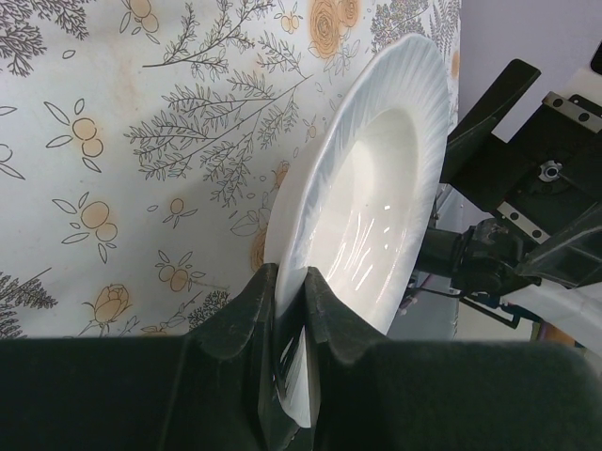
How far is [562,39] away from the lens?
516mm

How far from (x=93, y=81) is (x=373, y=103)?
0.115m

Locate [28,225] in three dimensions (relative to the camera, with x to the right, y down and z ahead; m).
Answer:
(-0.103, -0.002, 0.142)

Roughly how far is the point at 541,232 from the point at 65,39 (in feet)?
1.007

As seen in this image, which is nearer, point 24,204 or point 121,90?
point 24,204

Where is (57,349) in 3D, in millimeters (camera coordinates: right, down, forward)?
(-21, 11, 33)

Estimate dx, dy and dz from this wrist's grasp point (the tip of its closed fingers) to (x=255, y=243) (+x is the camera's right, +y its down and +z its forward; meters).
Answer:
(-0.025, -0.008, 0.104)

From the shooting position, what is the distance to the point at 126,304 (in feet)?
0.599

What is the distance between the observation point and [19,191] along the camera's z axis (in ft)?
0.451

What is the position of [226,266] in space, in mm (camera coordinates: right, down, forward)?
(-43, 24, 234)

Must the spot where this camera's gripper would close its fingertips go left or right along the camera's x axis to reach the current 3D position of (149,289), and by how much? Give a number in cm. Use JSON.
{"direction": "left", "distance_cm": 7.4}

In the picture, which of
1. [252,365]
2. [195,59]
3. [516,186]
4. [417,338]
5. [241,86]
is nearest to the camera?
[252,365]

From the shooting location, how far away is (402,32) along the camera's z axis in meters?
0.383

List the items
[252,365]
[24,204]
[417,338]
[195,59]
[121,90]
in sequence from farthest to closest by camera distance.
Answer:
[417,338] → [195,59] → [121,90] → [24,204] → [252,365]

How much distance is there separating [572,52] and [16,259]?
2.231 ft

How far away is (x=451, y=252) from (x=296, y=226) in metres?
0.404

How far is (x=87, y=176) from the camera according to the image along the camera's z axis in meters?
0.156

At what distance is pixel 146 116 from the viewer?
0.173m

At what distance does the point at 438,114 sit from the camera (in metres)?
0.198

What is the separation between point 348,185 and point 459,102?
539 millimetres

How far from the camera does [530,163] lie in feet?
0.861

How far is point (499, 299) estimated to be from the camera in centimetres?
44.8

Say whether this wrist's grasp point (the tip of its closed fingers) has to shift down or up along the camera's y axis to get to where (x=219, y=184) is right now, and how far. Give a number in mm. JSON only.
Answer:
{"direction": "up", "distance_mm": 44}

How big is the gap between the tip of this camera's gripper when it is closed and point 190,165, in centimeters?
9.0

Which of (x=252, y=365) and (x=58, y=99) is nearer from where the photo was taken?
(x=252, y=365)

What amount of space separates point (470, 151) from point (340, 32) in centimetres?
13.7

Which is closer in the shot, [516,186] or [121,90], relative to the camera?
[121,90]
